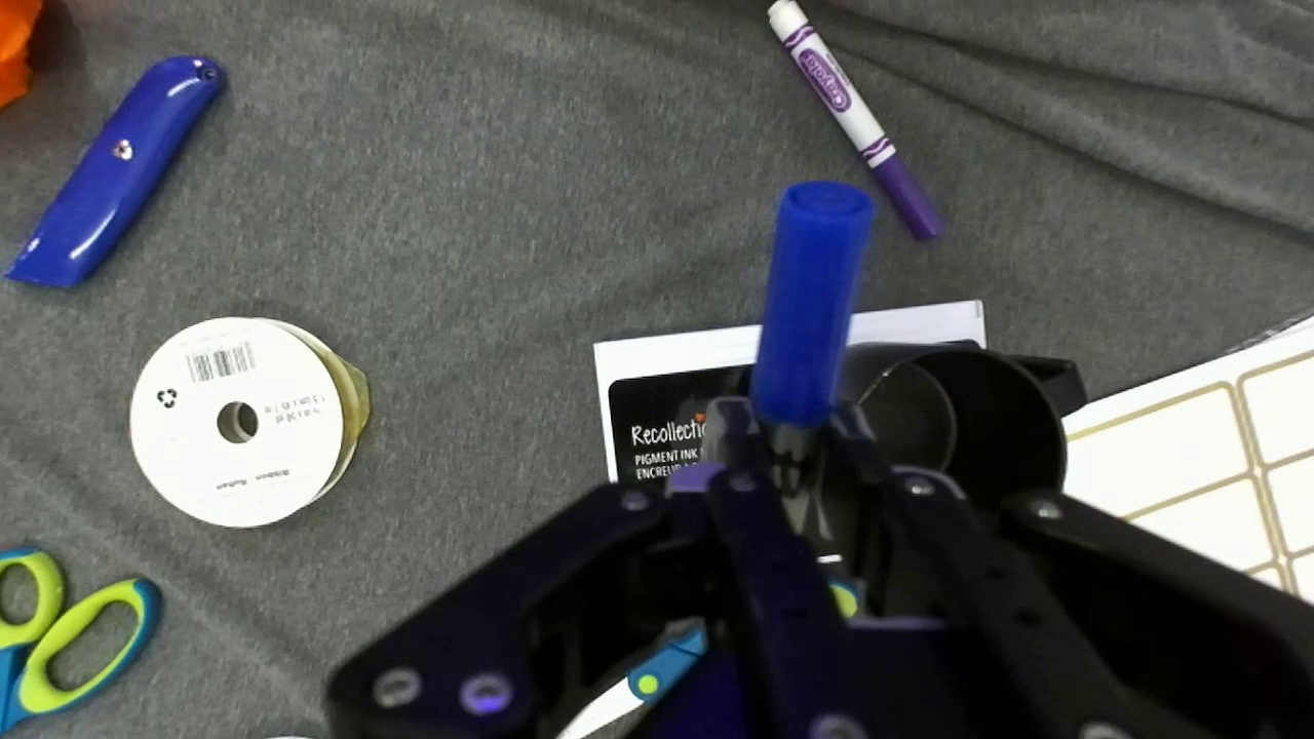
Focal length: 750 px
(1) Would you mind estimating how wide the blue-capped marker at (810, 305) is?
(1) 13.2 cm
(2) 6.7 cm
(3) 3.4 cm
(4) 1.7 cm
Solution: 4
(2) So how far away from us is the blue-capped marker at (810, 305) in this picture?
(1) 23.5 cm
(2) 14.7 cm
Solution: 2
